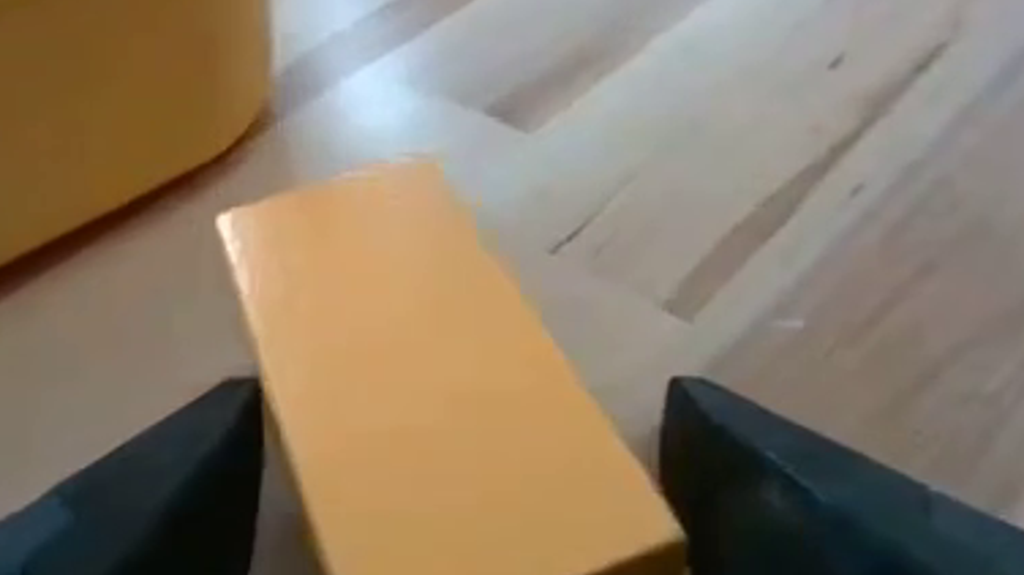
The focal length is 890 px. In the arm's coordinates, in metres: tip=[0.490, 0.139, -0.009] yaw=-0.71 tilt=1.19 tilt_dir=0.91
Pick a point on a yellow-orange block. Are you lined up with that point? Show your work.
Yellow-orange block: at (494, 532)
Where the gripper would land, going straight down: (476, 423)
Offset right in the image ≈ 0.001 m
Offset up in the image ≈ -0.028 m
Image right, in the arm's axes = (cos(yaw), sin(yaw)) = (cos(-0.71), sin(-0.71)) = (0.758, -0.652)
Image up, in the arm's axes = (-sin(yaw), cos(yaw)) = (0.652, 0.758)
Move = offset right × image right + offset up × image up = 0.001 × (0.758, -0.652) + (-0.028) × (0.652, 0.758) = (-0.017, -0.022) m
New position = tip + move = (0.490, 0.139) + (-0.017, -0.022) = (0.473, 0.117) m
Length of the move = √((-0.017)² + (-0.022)²) = 0.028 m
Lined up (within 0.02 m)? 0.028 ≥ 0.02, so no
